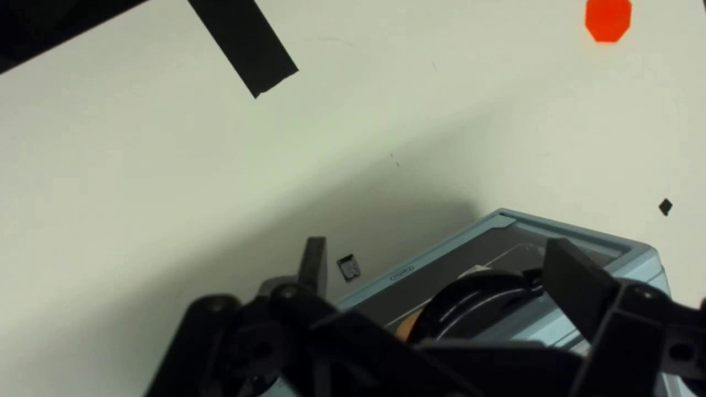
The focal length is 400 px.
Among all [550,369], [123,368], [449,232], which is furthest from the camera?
[449,232]

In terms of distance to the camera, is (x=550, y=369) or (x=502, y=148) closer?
(x=550, y=369)

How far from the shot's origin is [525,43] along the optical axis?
0.452 meters

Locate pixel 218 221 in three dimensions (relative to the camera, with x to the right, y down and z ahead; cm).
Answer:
(-13.1, 2.1, 38.9)

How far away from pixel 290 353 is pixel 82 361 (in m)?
0.364

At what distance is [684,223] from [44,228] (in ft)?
2.492

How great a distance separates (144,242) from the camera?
374 mm

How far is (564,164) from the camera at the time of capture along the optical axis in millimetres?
493

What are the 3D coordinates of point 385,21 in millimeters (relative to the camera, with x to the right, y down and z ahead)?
(31, -179, 405)

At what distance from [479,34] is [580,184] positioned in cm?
22.9

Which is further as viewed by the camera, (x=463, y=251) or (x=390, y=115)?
(x=390, y=115)

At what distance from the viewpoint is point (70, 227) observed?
35.5cm

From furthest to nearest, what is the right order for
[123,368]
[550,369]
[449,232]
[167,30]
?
[449,232]
[123,368]
[167,30]
[550,369]

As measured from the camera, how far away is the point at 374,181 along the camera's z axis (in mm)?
427

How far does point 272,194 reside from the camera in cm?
40.0

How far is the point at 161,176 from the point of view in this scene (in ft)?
1.212

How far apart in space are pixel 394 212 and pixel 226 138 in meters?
0.187

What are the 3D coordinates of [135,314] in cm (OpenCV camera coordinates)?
(-20.7, 10.8, 38.1)

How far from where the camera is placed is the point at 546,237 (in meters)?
0.333

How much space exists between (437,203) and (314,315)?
1.194 ft

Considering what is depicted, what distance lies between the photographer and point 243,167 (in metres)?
0.388

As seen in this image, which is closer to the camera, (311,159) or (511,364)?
(511,364)

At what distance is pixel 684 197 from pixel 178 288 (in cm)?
65.1
